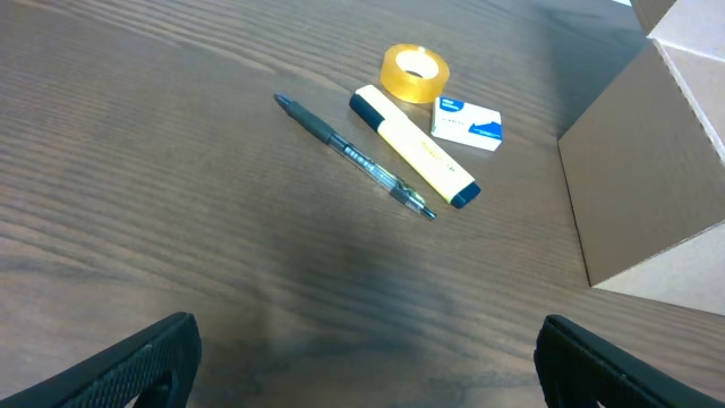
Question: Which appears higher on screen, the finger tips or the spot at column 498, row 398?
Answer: the finger tips

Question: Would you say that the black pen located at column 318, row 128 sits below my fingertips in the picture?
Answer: no

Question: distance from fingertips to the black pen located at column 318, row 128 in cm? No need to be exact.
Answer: 18 cm

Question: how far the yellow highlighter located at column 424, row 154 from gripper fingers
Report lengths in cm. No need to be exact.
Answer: 18 cm

